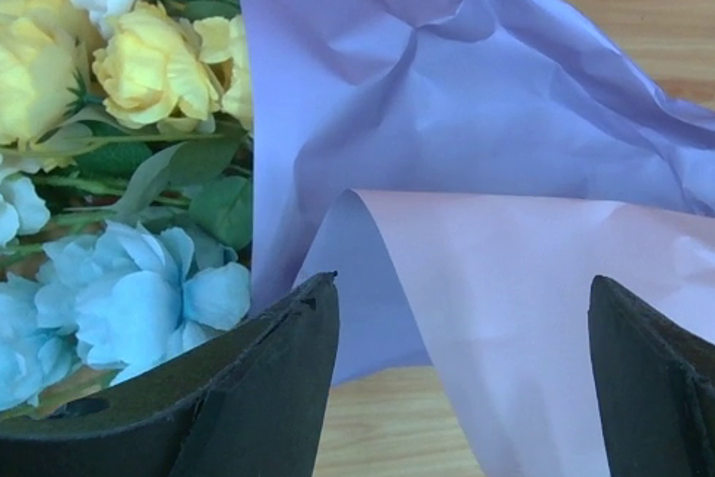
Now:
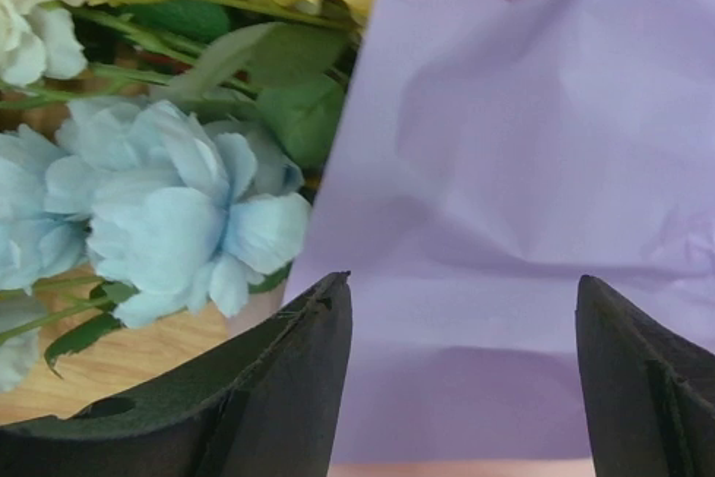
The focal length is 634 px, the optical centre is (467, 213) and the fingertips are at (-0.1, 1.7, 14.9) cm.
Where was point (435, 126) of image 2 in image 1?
[326, 186]
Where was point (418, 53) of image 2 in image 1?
[297, 137]
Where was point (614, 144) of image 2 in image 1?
[480, 161]
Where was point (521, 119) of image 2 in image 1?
[396, 167]
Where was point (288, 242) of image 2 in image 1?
[238, 302]
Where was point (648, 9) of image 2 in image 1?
[467, 63]
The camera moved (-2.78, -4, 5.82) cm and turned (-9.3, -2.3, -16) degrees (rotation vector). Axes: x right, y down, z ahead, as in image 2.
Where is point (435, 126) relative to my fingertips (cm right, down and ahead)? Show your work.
In image 1: (326, 186)
Lens distortion: small
With the camera's turn undone = (326, 186) rotated by (9.3, 2.3, 16) degrees = (377, 48)
Disparity in y = 48 - 126 = -78 px
Pixels from centre = 48 - 213 = -165 px
Depth = (focal length * move down - pixels from centre * move ahead) / disparity = (634 * (-4) - (-165) * 5.82) / (-78) = (-2536 - (-960.3)) / (-78) = -1575.7 / (-78) = 20.2 cm
Right of the camera = (x - centre x) * depth / focal length = (435 - 467) * 20.2 / 634 = -1.0 cm
Down from the camera = (y - centre y) * depth / focal length = (126 - 213) * 20.2 / 634 = -2.8 cm
From the fingertips = (right, down, depth) - fingertips = (-1.0, -2.8, 20.2) - (-0.1, 1.7, 14.9) = (-0.9, -4.5, 5.3) cm
Between the fingers? no
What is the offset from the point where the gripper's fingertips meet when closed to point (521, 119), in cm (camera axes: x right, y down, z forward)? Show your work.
In image 1: (396, 167)
Lens distortion: small
With the camera's turn undone = (396, 167) rotated by (9.3, 2.3, 16) degrees = (450, 48)
Disparity in x = 450 - 521 = -71 px
Pixels from centre = 450 - 467 = -17 px
Depth = (focal length * move right - pixels from centre * move ahead) / disparity = (634 * (-2.78) - (-17) * 5.82) / (-71) = (-1762.52 - (-98.94)) / (-71) = -1663.58 / (-71) = 23.4 cm
Right of the camera = (x - centre x) * depth / focal length = (521 - 467) * 23.4 / 634 = 2.0 cm
Down from the camera = (y - centre y) * depth / focal length = (119 - 213) * 23.4 / 634 = -3.5 cm
From the fingertips = (right, down, depth) - fingertips = (2.0, -3.5, 23.4) - (-0.1, 1.7, 14.9) = (2.1, -5.2, 8.5) cm
Between the fingers? no
